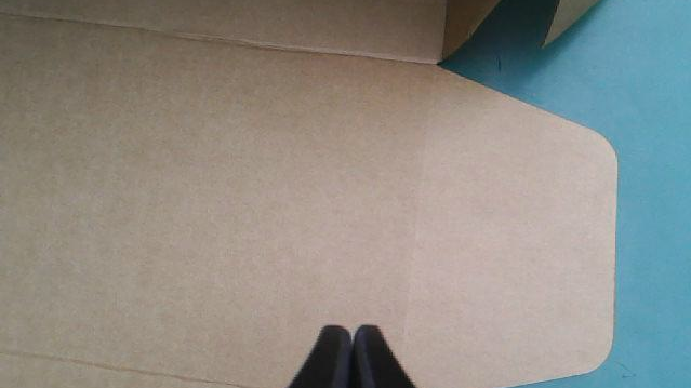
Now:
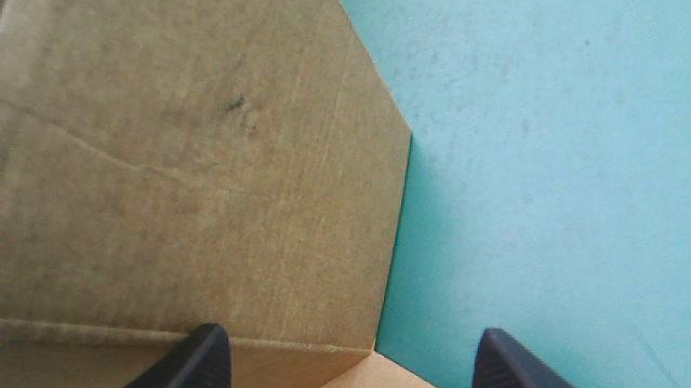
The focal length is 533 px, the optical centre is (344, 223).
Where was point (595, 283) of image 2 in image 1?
[688, 59]
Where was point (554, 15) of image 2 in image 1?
out of view
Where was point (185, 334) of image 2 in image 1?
on the gripper
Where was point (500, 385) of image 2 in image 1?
on the gripper
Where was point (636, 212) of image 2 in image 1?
out of view
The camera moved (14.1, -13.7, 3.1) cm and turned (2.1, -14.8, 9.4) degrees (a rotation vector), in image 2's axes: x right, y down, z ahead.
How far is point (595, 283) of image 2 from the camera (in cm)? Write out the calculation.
Same point in image 1: (688, 59)
Lens distortion: small
Without the rotation = (688, 59) rotated by (-2.1, 14.8, -9.4) degrees = (879, -34)
Shift in y = -34 - 283 = -317 px
Pixels from centre = -34 - 223 = -257 px
Depth = (focal length * move down - pixels from centre * move ahead) / shift = (533 * (-13.7) - (-257) * 3.1) / (-317) = (-7302.1 - (-796.7)) / (-317) = -6505.4 / (-317) = 20.5 cm
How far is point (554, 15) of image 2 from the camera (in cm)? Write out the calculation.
Same point in image 1: out of view, so can't triangulate
Depth ~ 23.9 cm
